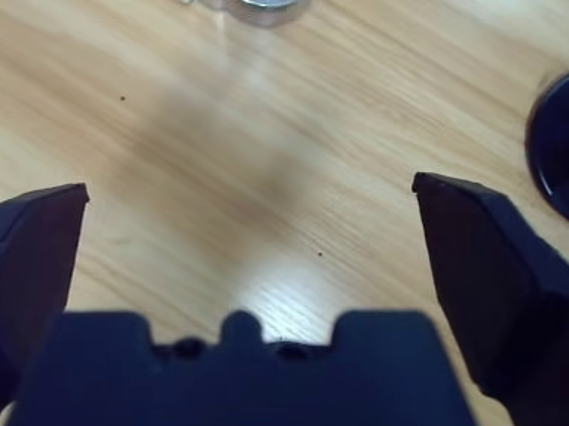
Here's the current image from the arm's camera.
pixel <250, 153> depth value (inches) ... 11.0
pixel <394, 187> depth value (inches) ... 11.4
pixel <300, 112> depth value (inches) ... 11.2
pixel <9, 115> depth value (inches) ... 10.4
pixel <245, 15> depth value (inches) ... 10.8
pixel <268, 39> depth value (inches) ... 11.3
